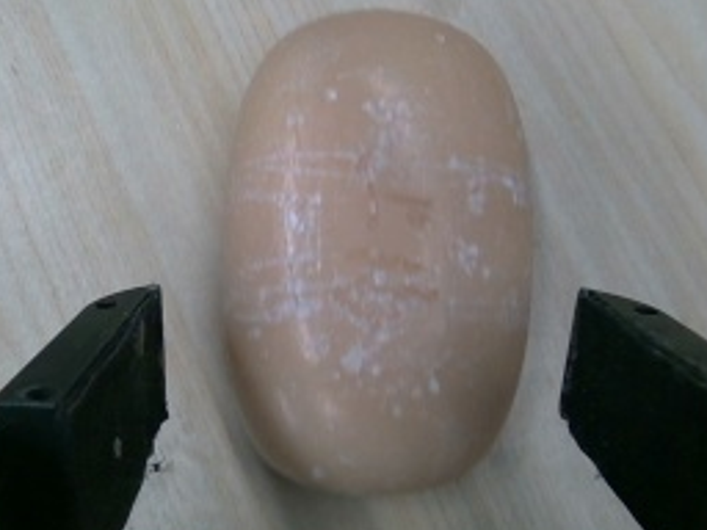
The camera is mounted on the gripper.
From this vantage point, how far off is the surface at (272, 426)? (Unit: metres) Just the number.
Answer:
0.106
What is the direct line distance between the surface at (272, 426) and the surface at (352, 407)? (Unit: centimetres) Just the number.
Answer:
1.5
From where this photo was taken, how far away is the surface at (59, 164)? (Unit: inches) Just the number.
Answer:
4.9
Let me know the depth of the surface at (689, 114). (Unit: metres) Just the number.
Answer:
0.140
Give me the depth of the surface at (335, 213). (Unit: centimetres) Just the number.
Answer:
10.4
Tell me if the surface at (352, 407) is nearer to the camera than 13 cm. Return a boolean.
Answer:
true
